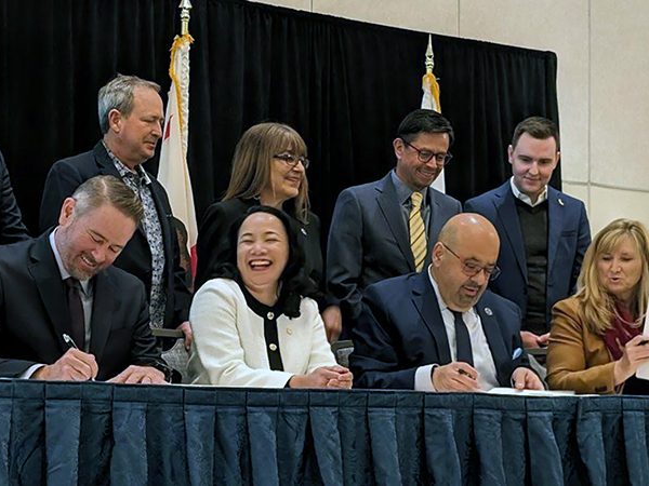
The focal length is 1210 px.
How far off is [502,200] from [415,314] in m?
1.26

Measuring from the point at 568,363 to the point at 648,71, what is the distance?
3894mm

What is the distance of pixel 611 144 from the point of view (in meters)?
7.10

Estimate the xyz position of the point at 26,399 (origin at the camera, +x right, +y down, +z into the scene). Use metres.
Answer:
(-0.57, 0.30, 2.30)

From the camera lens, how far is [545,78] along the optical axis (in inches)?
266

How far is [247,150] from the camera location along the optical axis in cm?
406

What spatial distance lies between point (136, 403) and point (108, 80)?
3.16 m

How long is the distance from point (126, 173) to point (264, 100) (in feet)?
6.21

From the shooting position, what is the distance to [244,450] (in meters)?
2.47

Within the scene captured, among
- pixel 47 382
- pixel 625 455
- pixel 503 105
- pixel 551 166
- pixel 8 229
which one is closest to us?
pixel 47 382

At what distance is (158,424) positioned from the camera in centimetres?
240

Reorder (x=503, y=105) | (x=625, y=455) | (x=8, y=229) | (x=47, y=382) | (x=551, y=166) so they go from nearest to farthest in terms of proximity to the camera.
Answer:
(x=47, y=382) < (x=625, y=455) < (x=8, y=229) < (x=551, y=166) < (x=503, y=105)

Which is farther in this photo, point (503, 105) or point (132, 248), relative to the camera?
point (503, 105)

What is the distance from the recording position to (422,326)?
3.61m

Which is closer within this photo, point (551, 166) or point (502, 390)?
point (502, 390)

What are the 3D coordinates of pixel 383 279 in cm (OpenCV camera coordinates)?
(21, 13, 426)

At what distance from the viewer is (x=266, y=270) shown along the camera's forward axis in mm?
3412

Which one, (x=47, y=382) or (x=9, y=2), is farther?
(x=9, y=2)

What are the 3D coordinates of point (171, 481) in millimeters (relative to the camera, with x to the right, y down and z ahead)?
(-304, 474, 2386)

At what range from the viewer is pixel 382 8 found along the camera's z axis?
641 centimetres

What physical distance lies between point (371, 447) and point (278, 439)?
211mm

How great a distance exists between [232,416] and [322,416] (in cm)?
20

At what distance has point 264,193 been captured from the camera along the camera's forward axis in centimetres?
402
